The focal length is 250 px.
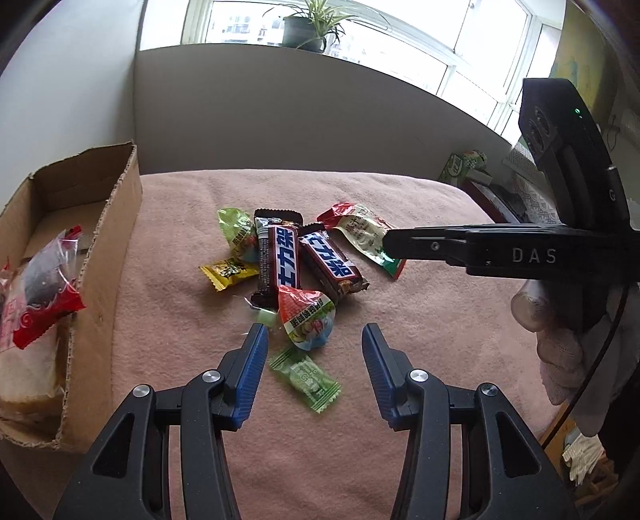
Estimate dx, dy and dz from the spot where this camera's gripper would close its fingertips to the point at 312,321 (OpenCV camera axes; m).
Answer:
(-0.001, 0.002, 0.028)

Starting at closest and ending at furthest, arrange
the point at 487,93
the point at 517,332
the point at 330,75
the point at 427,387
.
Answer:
1. the point at 427,387
2. the point at 517,332
3. the point at 330,75
4. the point at 487,93

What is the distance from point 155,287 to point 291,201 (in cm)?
16.7

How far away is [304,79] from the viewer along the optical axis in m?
0.525

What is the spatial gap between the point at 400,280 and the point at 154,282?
214 millimetres

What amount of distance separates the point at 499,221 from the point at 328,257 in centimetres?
78.5

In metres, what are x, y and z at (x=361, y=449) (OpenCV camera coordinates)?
(0.029, 0.114, 0.121)

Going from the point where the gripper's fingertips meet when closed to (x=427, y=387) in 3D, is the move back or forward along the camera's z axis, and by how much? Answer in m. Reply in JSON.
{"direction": "back", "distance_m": 0.064}

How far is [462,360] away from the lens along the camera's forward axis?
17.9 cm

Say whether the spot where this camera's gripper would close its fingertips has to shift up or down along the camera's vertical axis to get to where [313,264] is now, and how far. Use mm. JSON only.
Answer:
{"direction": "up", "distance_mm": 36}

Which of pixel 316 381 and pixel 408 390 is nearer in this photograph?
pixel 408 390

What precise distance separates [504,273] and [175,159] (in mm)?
774

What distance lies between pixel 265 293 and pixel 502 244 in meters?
0.146

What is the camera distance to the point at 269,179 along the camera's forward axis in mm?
284

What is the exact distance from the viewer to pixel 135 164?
16.8 centimetres

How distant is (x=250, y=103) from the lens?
0.543 metres

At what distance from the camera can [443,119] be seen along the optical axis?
687 millimetres

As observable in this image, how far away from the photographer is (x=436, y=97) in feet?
2.035

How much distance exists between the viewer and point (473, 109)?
1376mm

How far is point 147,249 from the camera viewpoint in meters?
0.176

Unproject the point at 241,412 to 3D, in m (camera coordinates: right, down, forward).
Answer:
(-0.024, 0.048, 0.068)

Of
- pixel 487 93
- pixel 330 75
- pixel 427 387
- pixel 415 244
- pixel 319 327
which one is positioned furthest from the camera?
pixel 487 93

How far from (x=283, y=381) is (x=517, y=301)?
15.3 cm

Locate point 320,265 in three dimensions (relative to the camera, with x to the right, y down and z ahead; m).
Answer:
(0.004, 0.000, 0.191)

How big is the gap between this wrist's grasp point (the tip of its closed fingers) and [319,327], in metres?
0.030

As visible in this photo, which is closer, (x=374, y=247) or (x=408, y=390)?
(x=408, y=390)
